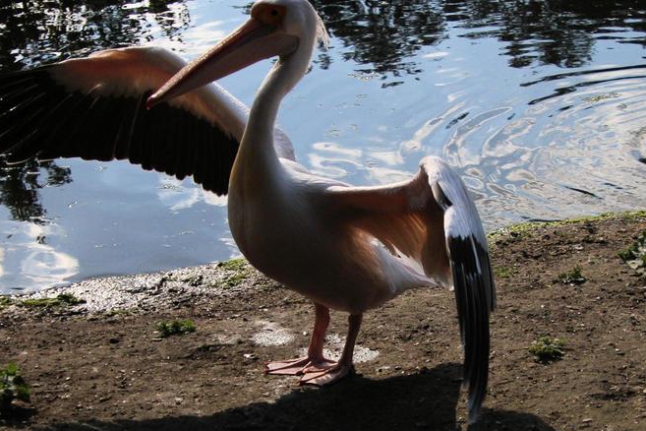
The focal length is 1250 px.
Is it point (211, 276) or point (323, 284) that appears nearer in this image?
point (323, 284)

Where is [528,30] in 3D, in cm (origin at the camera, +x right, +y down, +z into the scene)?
(173, -156, 1043)

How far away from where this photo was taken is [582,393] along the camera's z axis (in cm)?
465

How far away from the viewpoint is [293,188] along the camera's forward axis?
500 centimetres

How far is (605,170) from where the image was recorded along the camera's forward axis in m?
7.93

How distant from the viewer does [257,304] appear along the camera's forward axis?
20.5ft

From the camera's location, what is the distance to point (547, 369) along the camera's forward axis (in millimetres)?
4950

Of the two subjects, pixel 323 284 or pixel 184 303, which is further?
pixel 184 303

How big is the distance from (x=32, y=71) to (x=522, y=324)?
8.48ft

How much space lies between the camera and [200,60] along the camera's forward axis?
5418mm

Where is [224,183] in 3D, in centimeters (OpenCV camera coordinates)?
(-48, -16, 628)

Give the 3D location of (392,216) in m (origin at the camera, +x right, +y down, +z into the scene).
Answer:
(0.28, 0.01, 4.99)

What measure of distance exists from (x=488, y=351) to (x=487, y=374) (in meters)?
0.08

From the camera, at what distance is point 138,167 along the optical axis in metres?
8.51

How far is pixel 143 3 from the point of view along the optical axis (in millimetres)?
11118

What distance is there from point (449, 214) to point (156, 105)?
2171mm

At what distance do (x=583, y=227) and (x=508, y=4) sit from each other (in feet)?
15.2

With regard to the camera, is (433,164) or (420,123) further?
(420,123)

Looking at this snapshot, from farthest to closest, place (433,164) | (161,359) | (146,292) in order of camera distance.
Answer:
(146,292), (161,359), (433,164)

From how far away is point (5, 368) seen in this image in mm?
4964

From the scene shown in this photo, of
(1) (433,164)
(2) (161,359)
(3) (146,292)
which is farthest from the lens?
(3) (146,292)

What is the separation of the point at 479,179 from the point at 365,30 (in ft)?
9.91

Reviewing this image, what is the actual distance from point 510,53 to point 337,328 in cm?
457
